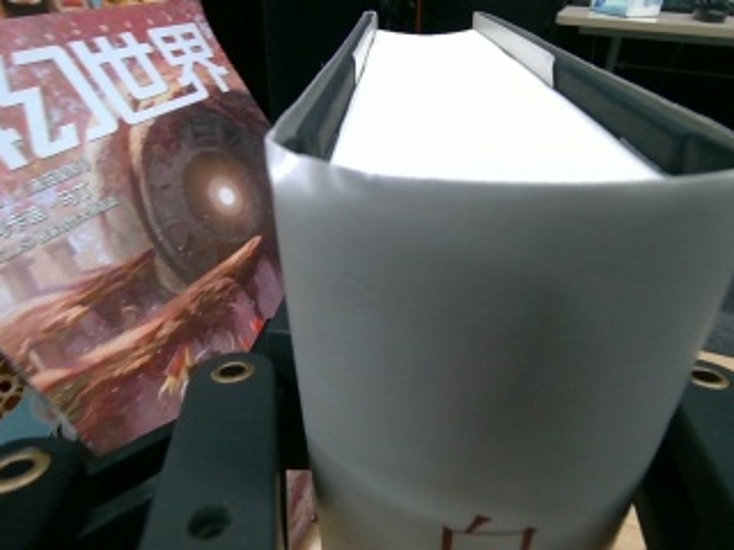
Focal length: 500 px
[request] Point (177, 28) to the white book at pixel (487, 333), how far, in cm?
[reply] 28.5
[request] What's the depth to the white book at pixel (487, 333), in cm?
[reply] 4.6
[request] Could you estimate how far point (239, 218) is from the camera, in cm?
[reply] 26.8
[request] Point (255, 232) — depth, in cm?
[reply] 27.4
[request] Give the depth of point (636, 28) relative to the camera. Give it in cm.
[reply] 105.1
[request] Depth to point (597, 514), please. Give it in cm.
[reply] 6.2
[request] From the camera's point of view, which is nearer: point (24, 310) or point (177, 28)?
[reply] point (24, 310)
